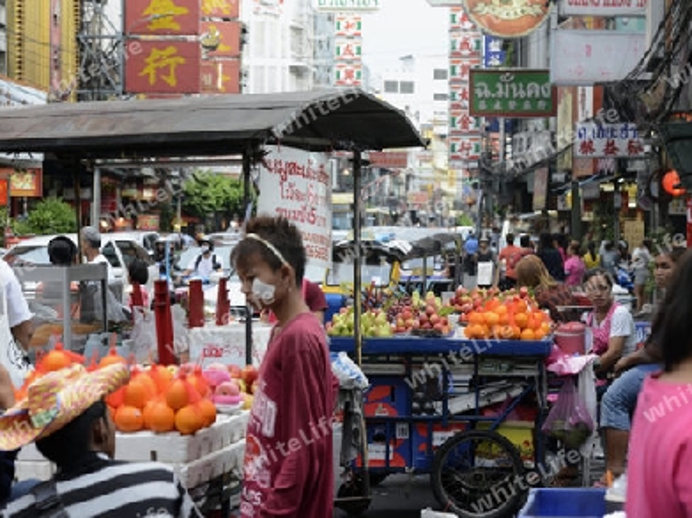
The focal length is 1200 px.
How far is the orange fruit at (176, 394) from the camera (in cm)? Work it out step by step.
Endpoints: (176, 378), (176, 409)
True size ≈ 13.8 cm
Size in the image = 409 - 378 = 31 px
Depth = focal length * true size / size in the image = 1200 * 13.8 / 31 = 534.2 cm
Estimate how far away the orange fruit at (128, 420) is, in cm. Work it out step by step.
Endpoints: (113, 419), (143, 419)
True size ≈ 13.5 cm
Size in the image = 143 - 113 = 30 px
Depth = focal length * true size / size in the image = 1200 * 13.5 / 30 = 540.0 cm
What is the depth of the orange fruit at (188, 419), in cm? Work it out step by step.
Endpoints: (188, 404), (188, 434)
True size ≈ 13.1 cm
Size in the image = 434 - 404 = 30 px
Depth = focal length * true size / size in the image = 1200 * 13.1 / 30 = 524.0 cm
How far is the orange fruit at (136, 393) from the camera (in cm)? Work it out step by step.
Endpoints: (138, 379), (138, 408)
True size ≈ 13.1 cm
Size in the image = 408 - 379 = 29 px
Depth = focal length * true size / size in the image = 1200 * 13.1 / 29 = 542.1 cm
